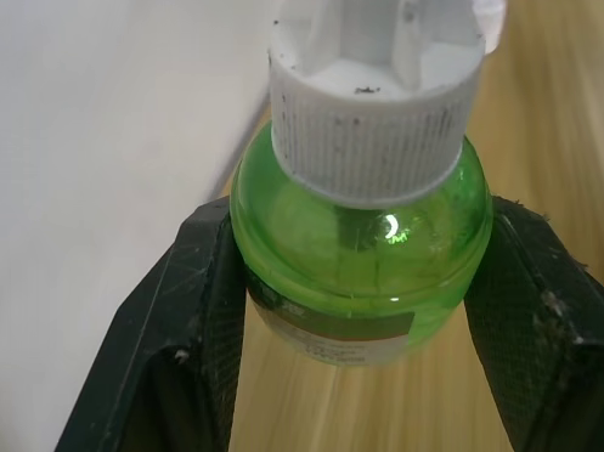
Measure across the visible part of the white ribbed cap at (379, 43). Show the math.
True size ≈ 2.6 cm
Edges: (271, 43), (484, 43)
Apparent size = 484 − 271 = 213 px
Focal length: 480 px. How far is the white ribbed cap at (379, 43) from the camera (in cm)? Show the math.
Depth = focal length × true size / apparent size = 480 × 2.6 / 213 = 5.9 cm
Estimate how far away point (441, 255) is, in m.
0.068
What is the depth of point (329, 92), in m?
0.054
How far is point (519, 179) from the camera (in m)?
0.311
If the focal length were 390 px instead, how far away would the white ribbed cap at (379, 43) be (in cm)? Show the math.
Depth = focal length × true size / apparent size = 390 × 2.6 / 213 = 4.8 cm
